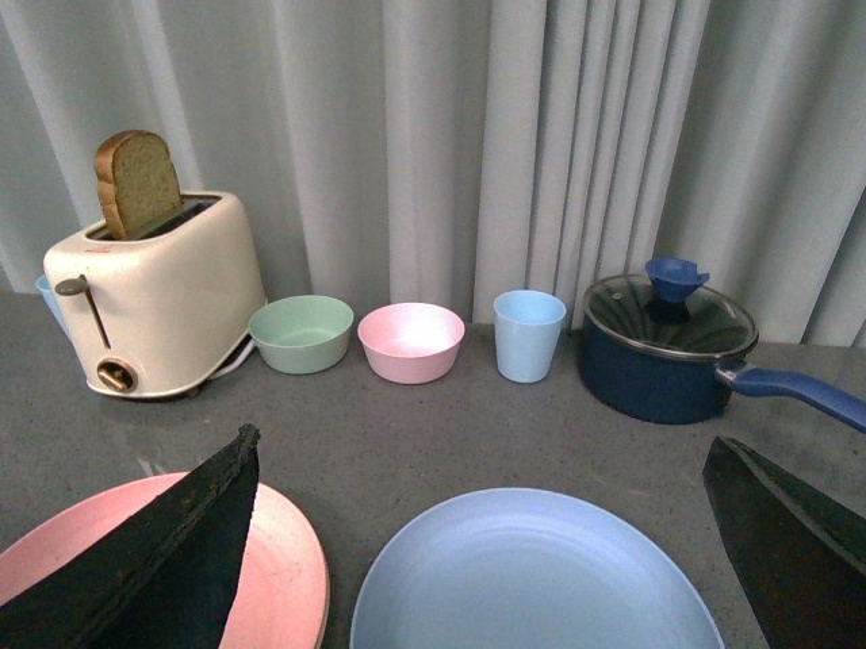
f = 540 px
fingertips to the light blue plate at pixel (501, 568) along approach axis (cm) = 17
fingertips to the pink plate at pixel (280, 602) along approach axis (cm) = 14
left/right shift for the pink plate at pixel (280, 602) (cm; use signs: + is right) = -11
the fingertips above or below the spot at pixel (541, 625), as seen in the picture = above
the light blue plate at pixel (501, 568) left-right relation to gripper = right
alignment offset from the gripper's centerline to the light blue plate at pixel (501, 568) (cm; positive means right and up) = (4, -27)
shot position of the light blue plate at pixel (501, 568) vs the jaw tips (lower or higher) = lower
